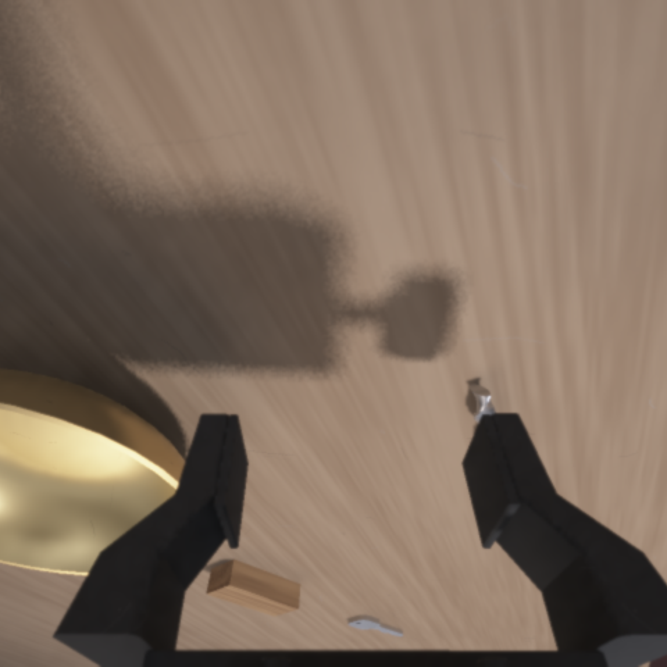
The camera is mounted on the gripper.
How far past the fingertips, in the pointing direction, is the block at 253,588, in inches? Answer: 0.9 in more.
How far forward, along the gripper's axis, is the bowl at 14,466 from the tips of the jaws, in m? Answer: Looks like 0.037 m.
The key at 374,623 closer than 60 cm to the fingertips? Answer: Yes.
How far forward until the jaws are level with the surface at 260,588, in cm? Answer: 2.3 cm forward.
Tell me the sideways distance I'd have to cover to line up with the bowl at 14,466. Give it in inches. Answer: Roughly 5.8 in left.
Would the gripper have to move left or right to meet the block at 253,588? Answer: Left for the block at 253,588.
